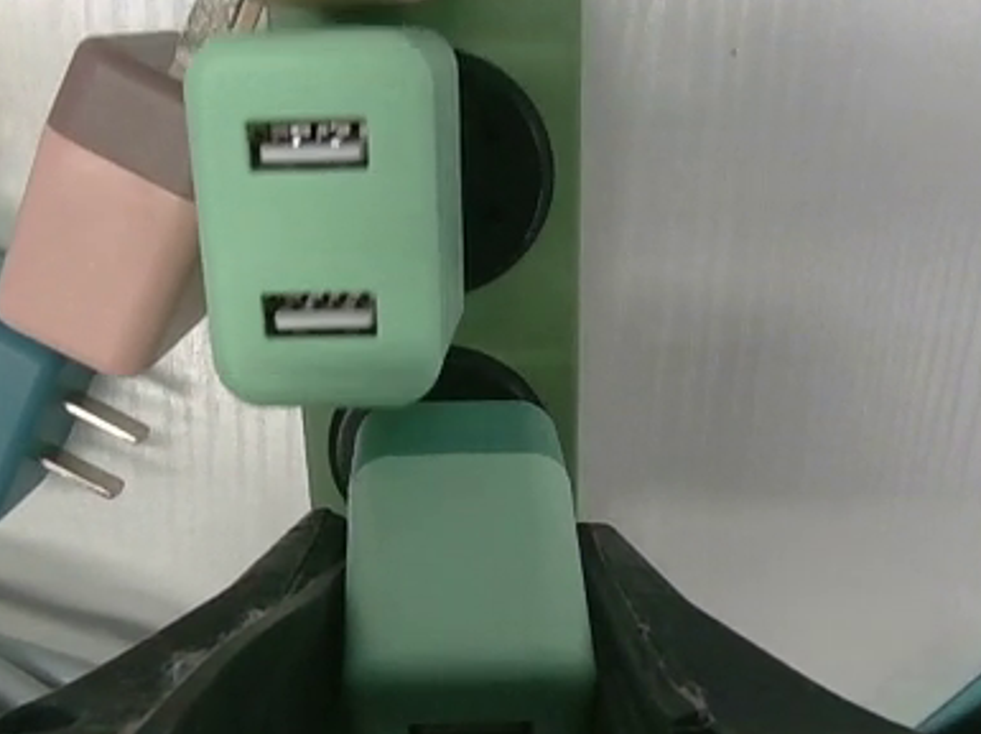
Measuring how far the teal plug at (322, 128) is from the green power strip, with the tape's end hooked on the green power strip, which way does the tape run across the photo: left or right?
Left

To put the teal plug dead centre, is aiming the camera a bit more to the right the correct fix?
No

